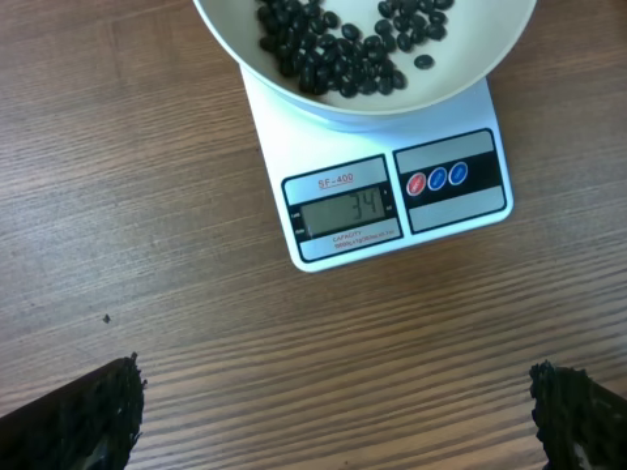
Q: Please report the distance between the lens and the point at (11, 128). (in inches) Roughly is fine.
A: About 11 in from the camera.
Q: I wonder if the point at (431, 56) is further away from the camera than the point at (576, 159).
A: No.
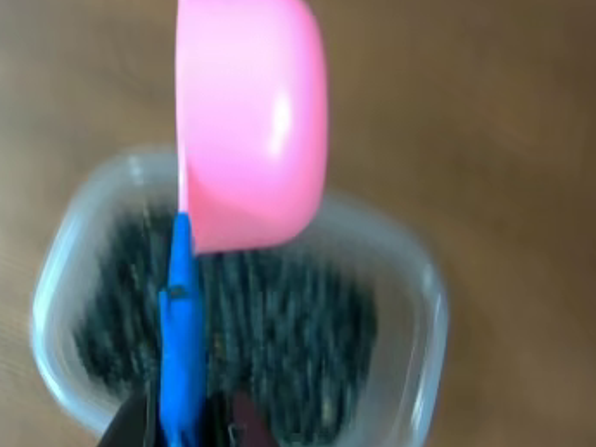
Q: Please report the distance between the lens and the point at (294, 142). (in inches) Roughly is fine.
A: About 5 in from the camera.
Q: I wonder if the point at (228, 76) is further away from the camera than the point at (564, 161).
A: No.
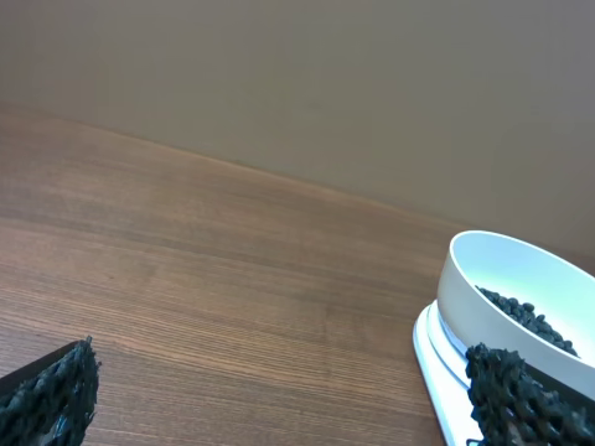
Q: Please report the distance between the lens and the point at (501, 81). (in inches) Roughly is fine.
A: About 22 in from the camera.
Q: I wonder if the point at (298, 390) is further away from the camera than the point at (257, 130).
A: No.
